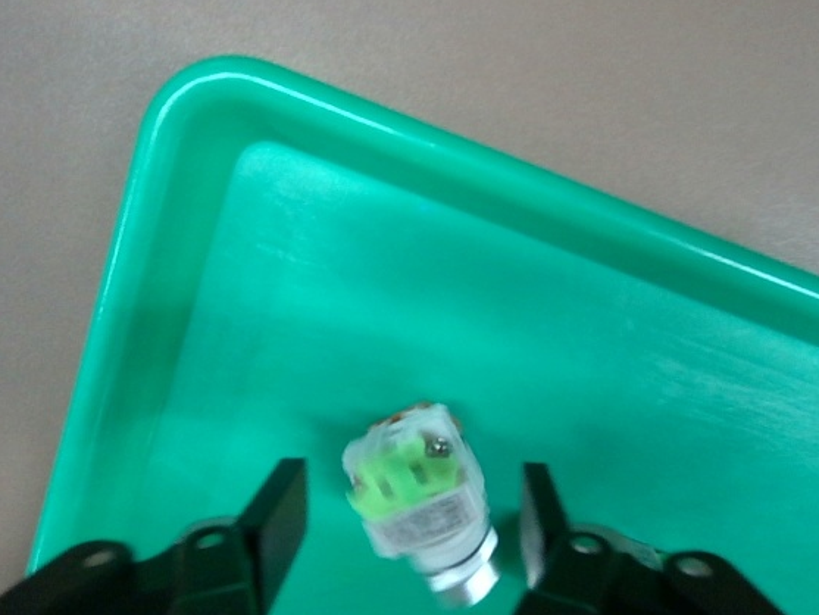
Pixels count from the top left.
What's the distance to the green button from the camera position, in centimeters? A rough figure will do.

About 18 centimetres from the camera.

